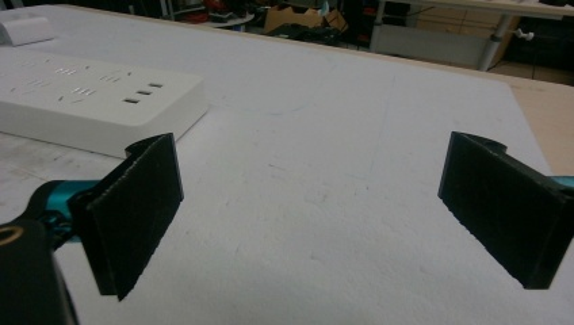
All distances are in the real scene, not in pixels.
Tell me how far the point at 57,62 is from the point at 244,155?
195mm

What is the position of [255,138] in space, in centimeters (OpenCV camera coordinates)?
(-2.4, -1.8, 22.6)

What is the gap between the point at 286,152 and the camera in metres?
0.214

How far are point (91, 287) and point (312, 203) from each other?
0.115m

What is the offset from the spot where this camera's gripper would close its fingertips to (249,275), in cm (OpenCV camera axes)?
(-2.6, 4.6, 2.4)

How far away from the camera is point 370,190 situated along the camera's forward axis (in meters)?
0.185

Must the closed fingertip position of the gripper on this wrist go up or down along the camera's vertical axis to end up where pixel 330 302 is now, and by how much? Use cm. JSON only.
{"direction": "down", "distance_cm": 5.5}

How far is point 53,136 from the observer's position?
0.204 m

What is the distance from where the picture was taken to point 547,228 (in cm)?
6.0

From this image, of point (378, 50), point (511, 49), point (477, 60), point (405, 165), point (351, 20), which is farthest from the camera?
point (351, 20)

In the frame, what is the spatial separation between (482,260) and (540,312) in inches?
1.10

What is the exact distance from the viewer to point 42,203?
2.56 inches

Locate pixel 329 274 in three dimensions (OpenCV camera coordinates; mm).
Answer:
(20, 53, 138)

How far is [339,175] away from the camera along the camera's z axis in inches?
7.72

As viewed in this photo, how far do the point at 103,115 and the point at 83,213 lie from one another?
6.26 inches

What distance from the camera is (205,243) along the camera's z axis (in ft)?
0.491

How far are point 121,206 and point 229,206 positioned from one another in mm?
107

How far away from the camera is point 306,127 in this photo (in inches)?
9.53

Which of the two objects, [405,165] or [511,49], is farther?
[511,49]

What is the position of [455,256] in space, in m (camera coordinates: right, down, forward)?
(0.086, 0.048, 0.149)

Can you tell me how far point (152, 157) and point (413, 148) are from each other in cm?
19.7

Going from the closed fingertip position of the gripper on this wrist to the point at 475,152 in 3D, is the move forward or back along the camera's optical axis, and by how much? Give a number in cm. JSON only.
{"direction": "back", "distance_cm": 3.1}

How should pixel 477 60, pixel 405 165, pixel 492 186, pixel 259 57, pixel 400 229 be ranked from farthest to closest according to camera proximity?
pixel 477 60
pixel 259 57
pixel 405 165
pixel 400 229
pixel 492 186

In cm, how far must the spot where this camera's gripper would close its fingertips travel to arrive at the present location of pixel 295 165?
9.0

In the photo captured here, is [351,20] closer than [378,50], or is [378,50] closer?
[378,50]

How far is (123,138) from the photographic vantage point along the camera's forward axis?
0.187 meters

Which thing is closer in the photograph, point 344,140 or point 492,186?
point 492,186
